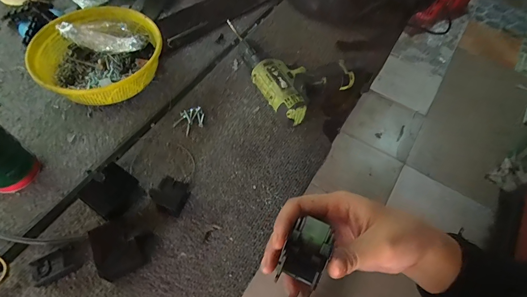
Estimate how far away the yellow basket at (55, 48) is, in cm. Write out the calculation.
Opposite edges: (24, 55), (159, 55)
Physical span ≈ 22.3 cm
Apparent span = 159 − 24 = 135 px
Focal length ≈ 300 px
Depth = focal length × physical span ÷ apparent span = 300 × 22.3 ÷ 135 = 49.6 cm
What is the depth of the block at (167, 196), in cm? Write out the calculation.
Opposite edges: (149, 190), (183, 207)
Physical span ≈ 5.3 cm
Apparent span = √((183 − 149)² + (207 − 190)²) = 38 px
Depth = focal length × physical span ÷ apparent span = 300 × 5.3 ÷ 38 = 41.8 cm
